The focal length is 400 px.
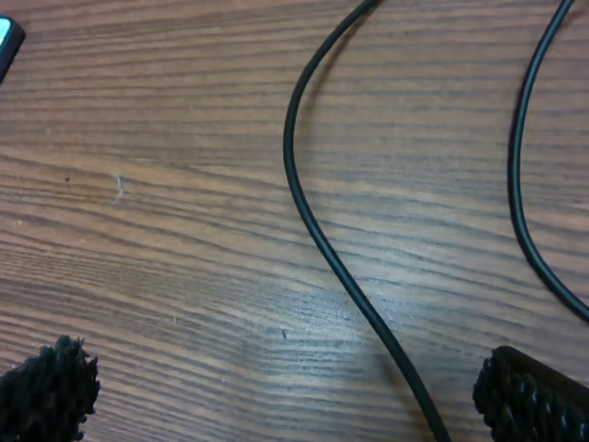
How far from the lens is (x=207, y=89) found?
22.3 centimetres

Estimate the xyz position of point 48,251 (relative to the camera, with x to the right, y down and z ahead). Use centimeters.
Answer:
(-12.8, 1.6, 20.6)

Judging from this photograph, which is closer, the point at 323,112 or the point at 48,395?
the point at 48,395

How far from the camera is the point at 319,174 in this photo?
0.640 feet

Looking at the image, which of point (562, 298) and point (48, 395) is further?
point (562, 298)

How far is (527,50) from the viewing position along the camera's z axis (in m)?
0.199

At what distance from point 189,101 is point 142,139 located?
3.3 centimetres

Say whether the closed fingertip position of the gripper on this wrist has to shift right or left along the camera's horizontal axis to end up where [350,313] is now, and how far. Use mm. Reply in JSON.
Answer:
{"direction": "right", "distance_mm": 24}

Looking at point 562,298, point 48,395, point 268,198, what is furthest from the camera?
point 268,198

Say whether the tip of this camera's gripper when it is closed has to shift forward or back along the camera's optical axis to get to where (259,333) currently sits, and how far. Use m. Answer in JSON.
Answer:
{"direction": "forward", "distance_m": 0.080}

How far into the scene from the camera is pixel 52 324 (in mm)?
192

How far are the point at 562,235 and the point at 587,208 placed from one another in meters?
0.017

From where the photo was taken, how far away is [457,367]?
159 mm

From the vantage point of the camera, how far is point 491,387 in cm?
9.3

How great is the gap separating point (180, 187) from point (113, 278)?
0.055 m

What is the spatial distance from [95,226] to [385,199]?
14.8 centimetres

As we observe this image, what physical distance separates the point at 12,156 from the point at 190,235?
0.413ft

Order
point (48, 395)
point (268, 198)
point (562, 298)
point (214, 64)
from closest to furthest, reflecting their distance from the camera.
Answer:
point (48, 395)
point (562, 298)
point (268, 198)
point (214, 64)

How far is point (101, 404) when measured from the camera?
176mm

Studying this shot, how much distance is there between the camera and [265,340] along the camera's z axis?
6.84 inches

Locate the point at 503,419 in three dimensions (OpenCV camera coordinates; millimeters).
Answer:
(46, 44, 87)

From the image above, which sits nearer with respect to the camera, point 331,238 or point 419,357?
point 419,357

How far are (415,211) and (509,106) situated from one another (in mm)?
72

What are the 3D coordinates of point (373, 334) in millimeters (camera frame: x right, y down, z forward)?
(33, 48, 168)

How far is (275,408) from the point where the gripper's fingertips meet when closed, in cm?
8.2

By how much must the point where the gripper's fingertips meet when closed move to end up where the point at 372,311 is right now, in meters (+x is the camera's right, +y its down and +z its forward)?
(0.028, -0.002, 0.047)

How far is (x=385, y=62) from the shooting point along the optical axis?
0.689ft
